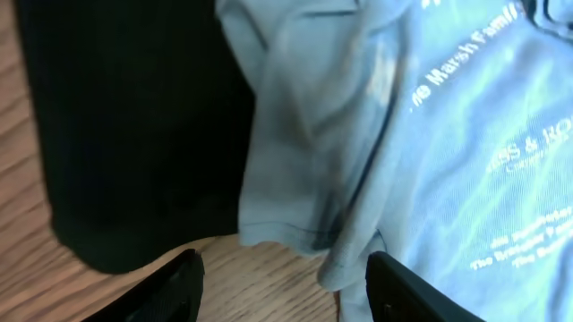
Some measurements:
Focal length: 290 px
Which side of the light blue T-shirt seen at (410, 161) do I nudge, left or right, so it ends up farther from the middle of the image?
Left
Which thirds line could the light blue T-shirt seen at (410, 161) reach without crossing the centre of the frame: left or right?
Right
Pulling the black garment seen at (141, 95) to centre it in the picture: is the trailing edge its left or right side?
Left
